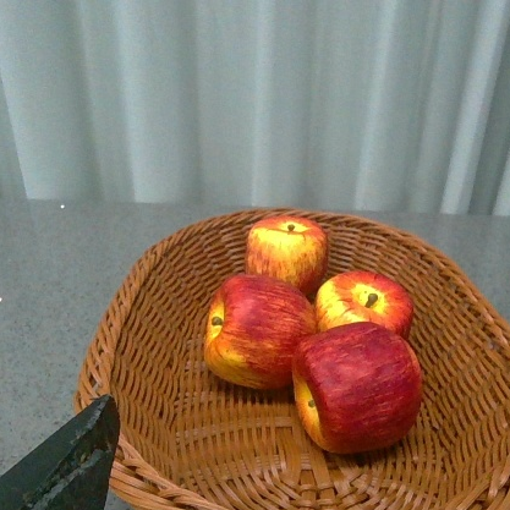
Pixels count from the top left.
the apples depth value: 23.5 cm
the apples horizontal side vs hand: right
